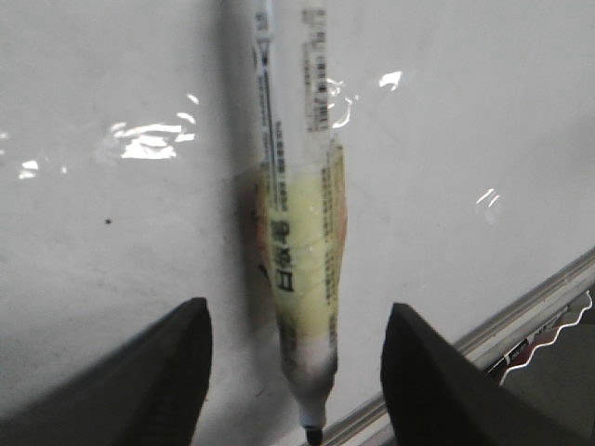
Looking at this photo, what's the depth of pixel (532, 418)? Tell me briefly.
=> Depth: 7.0 cm.
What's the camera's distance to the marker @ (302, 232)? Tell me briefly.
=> I'd estimate 10.1 cm.
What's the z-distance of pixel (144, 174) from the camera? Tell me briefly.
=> 10.2 cm or so.
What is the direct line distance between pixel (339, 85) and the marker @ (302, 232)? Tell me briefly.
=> 4.9 cm
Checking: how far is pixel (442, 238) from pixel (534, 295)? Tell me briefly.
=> Close to 8.7 cm.
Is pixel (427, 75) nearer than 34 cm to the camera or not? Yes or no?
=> Yes
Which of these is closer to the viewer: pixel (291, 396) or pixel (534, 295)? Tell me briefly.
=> Pixel (291, 396), I think.
